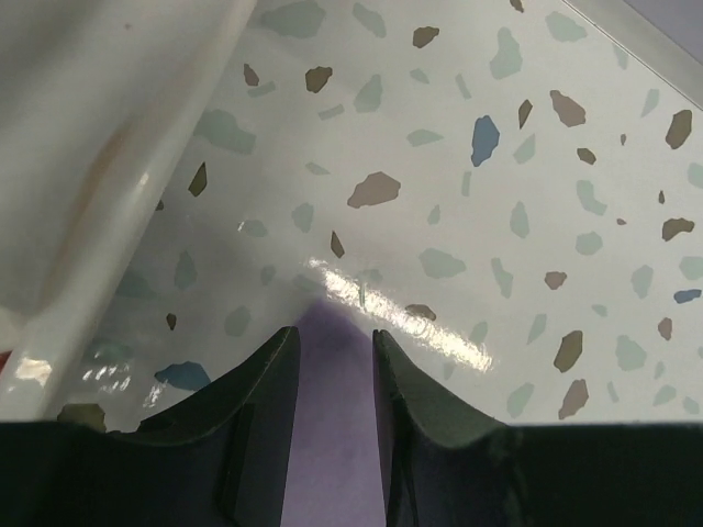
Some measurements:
how far r the fingers from the purple cloth located at x=333, y=483
[a] 0.129 metres
[b] 0.021 metres
[c] 0.038 metres
[d] 0.070 metres
d
